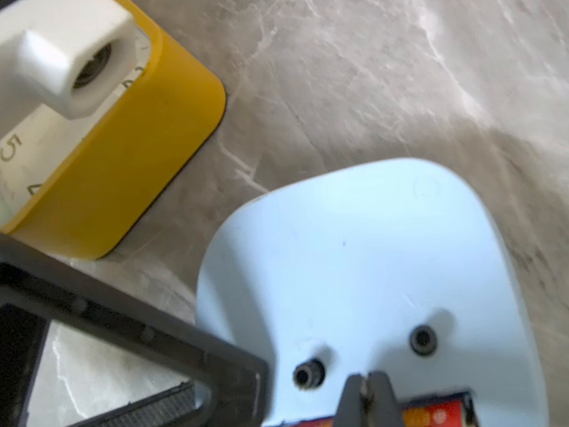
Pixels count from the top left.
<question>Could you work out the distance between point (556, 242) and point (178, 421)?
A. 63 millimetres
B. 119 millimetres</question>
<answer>B</answer>
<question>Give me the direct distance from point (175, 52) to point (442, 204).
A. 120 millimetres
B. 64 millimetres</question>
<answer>A</answer>
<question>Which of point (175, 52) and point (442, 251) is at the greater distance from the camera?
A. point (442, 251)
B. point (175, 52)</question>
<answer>B</answer>
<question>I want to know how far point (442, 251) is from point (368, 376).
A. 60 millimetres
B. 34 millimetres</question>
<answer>B</answer>
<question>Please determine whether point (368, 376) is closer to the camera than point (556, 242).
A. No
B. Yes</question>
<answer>B</answer>
